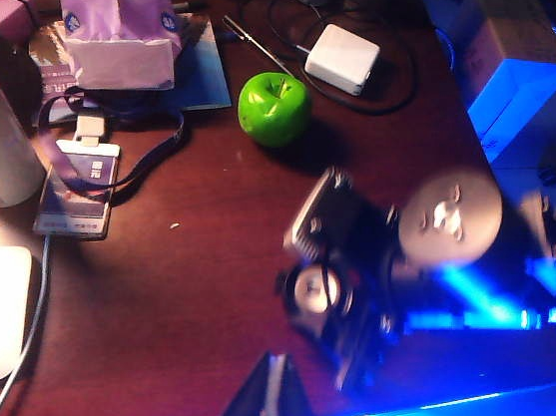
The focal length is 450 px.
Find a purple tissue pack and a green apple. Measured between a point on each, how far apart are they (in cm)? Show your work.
Purple tissue pack: pixel (117, 29), depth ≈ 44.2 cm
Green apple: pixel (274, 109), depth ≈ 46.4 cm
Difference in the image plane ≈ 16.7 cm
Depth difference = 46.4 - 44.2 = 2.2 cm
Distance = √(difference in the image plane² + depth difference²) = √(16.7² + 2.2²) = 16.8 cm
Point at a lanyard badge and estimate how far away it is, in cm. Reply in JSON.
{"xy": [77, 190], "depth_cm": 44.0}
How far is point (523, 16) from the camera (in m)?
0.70
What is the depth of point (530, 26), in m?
0.69
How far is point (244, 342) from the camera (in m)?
0.40
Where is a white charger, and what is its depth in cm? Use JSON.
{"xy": [341, 58], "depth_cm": 57.6}
